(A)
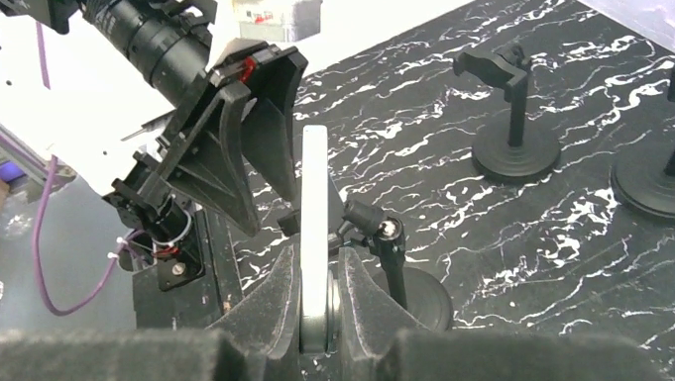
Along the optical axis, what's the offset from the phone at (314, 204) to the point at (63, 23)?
18.1 cm
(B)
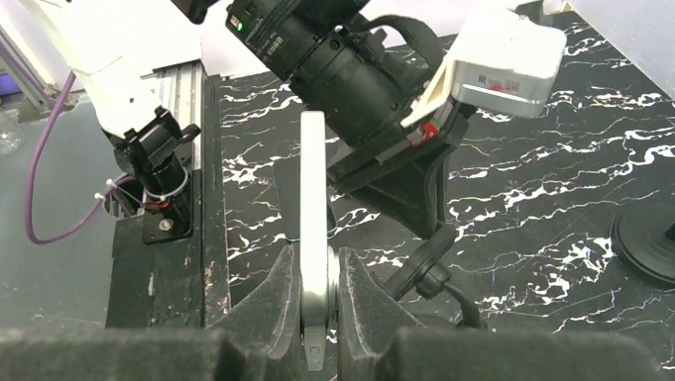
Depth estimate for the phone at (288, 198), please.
60.9 cm
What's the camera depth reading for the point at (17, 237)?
61.4 cm
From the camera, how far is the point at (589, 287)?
49.0 cm
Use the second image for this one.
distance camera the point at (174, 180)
60.5 cm
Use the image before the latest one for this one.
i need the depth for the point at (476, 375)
3.2 cm
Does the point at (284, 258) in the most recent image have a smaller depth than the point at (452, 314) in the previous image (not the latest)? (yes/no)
yes
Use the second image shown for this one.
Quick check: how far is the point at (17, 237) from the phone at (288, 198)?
40.8 cm
